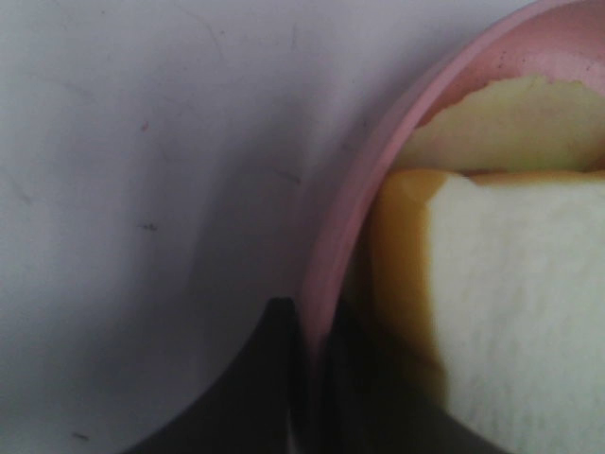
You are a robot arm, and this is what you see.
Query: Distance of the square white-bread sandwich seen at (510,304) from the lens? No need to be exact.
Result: 0.11 metres
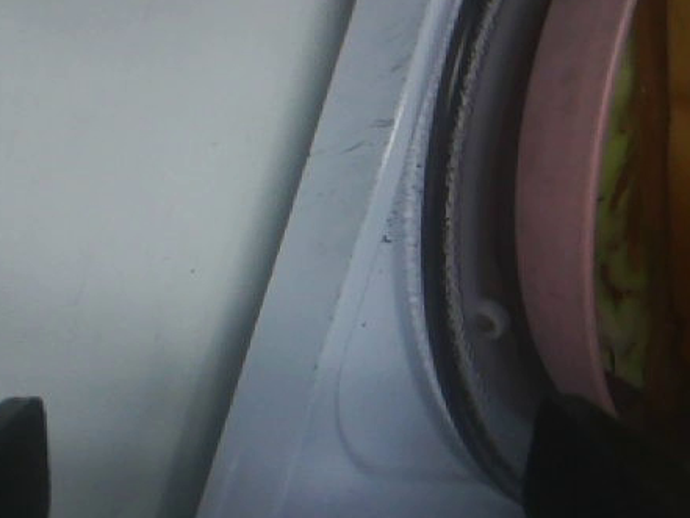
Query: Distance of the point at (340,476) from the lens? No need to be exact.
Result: 0.21 metres
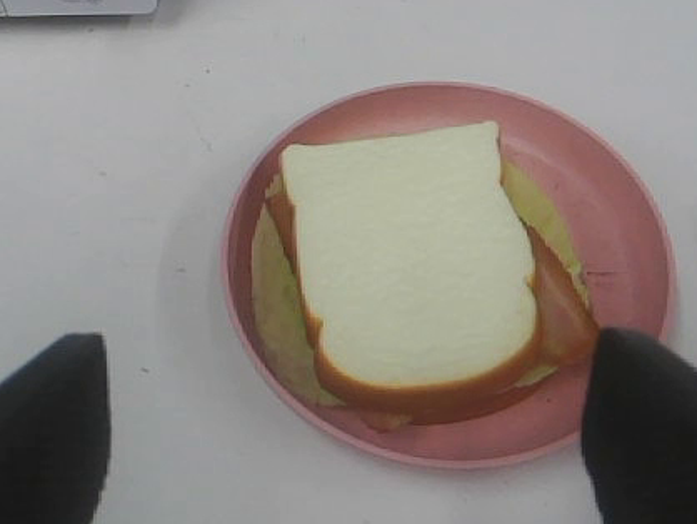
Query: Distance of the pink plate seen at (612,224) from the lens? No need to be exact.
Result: 0.41 metres
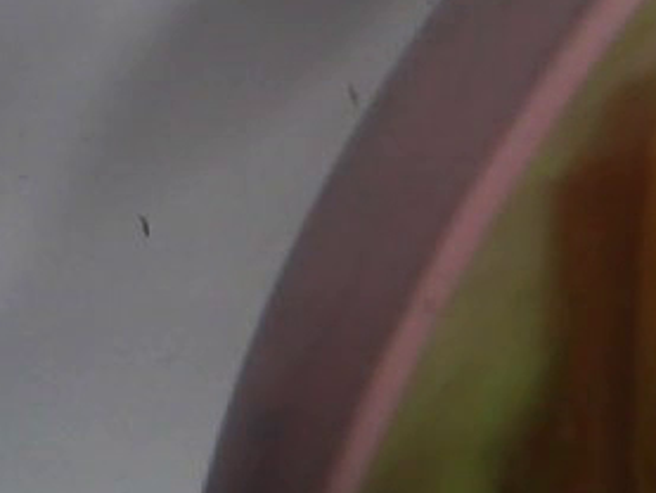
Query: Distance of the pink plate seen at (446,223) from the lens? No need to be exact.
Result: 0.08 metres
